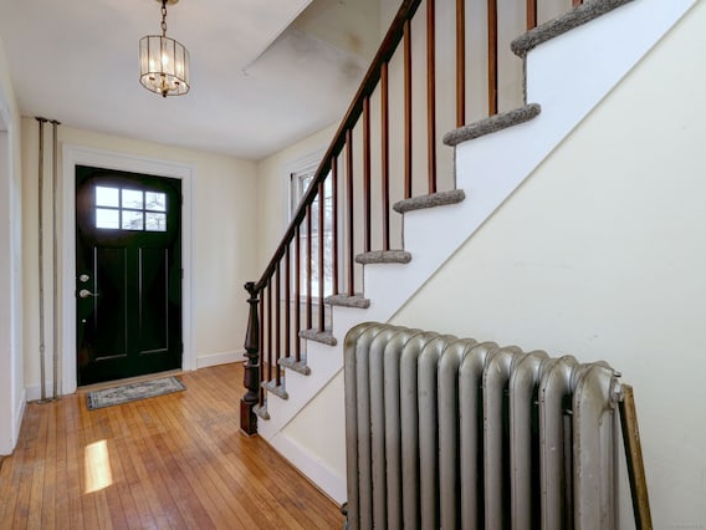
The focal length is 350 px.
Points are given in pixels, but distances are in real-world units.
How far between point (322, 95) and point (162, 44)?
1280 mm

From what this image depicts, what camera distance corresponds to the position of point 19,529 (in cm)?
152

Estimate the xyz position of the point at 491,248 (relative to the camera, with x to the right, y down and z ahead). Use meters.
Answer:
(0.45, -0.05, 1.17)

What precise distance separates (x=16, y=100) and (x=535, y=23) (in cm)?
351

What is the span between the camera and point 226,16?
1.80 meters

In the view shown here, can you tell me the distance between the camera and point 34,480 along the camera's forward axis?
1860 millimetres

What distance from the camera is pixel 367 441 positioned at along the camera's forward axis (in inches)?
51.2

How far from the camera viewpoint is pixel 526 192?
1091 millimetres

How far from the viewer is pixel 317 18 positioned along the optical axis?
2.07m

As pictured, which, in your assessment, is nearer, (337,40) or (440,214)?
(440,214)

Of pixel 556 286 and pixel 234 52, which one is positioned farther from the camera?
pixel 234 52

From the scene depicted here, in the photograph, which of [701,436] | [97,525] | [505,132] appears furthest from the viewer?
[97,525]

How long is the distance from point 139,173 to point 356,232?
8.12 feet

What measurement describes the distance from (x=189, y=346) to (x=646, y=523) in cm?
389

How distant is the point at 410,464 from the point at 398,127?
197cm

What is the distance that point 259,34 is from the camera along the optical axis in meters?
1.95

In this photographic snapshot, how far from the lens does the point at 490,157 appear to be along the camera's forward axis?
1148 mm

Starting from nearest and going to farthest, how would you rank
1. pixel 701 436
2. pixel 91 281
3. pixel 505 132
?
1. pixel 701 436
2. pixel 505 132
3. pixel 91 281

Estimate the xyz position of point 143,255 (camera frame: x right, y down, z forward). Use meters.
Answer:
(-2.17, -0.10, 3.54)

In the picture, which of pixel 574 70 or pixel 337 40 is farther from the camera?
pixel 337 40

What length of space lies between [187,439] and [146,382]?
1.42 meters

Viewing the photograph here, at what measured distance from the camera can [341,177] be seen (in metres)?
3.06

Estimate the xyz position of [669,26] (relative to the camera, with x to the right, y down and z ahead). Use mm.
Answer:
(732, -553, 861)
